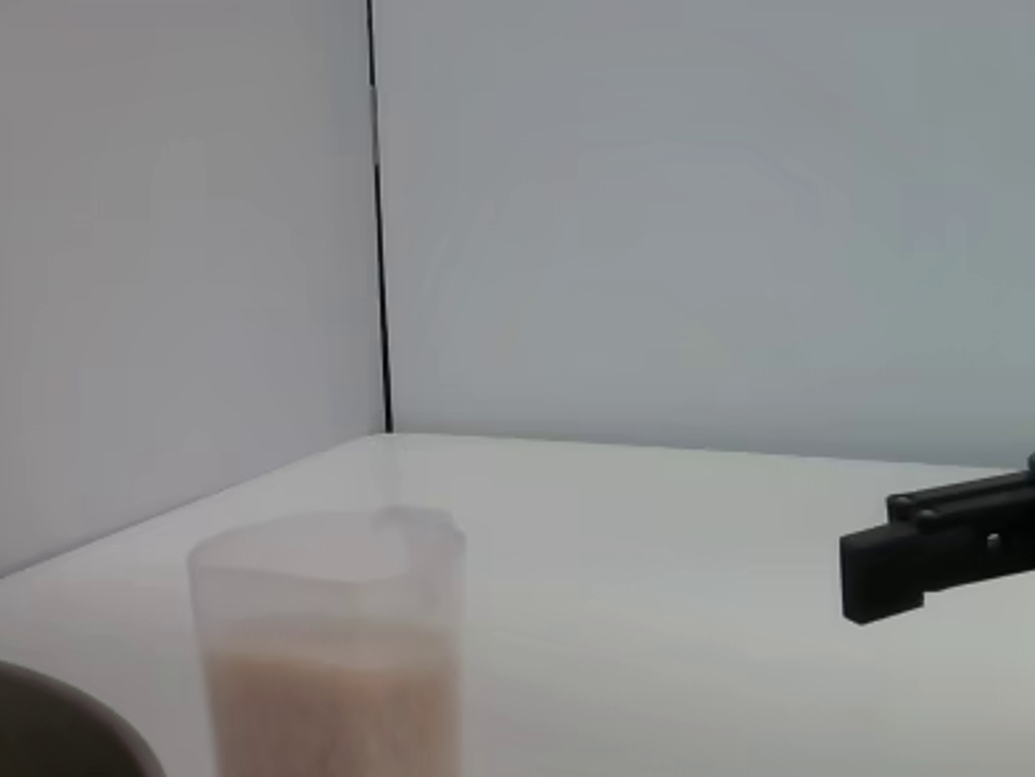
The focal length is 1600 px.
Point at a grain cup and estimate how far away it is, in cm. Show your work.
Pixel: (331, 614)
Edges: (209, 696), (458, 696)
Size in the image = 458 - 209 = 249 px
Actual size ~ 5.9 cm
Depth = focal length * actual size / size in the image = 1600 * 5.9 / 249 = 37.9 cm
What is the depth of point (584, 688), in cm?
51.3
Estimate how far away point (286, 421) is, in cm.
86.1
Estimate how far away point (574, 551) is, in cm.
67.1
